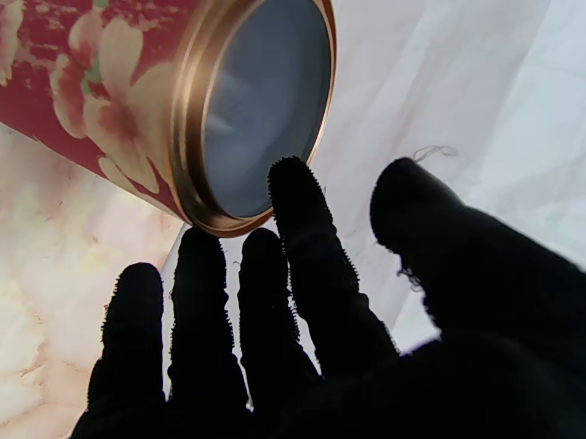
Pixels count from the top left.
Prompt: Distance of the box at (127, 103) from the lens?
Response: 8.8 cm.

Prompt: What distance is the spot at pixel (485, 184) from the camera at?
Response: 27.1 cm.

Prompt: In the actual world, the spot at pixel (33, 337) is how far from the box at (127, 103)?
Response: 27.0 cm.

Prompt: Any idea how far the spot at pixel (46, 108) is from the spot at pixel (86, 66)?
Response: 3.0 cm.

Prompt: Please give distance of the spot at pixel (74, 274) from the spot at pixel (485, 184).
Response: 34.4 cm.

